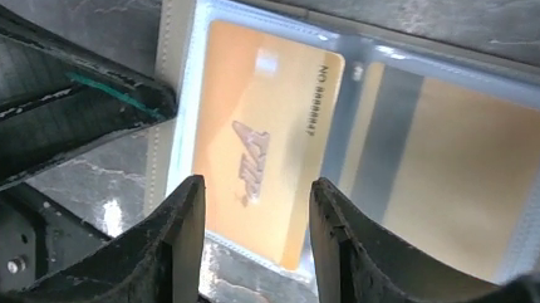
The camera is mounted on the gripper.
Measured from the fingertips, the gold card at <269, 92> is 4.1 cm away.
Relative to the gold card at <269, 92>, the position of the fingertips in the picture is lower.
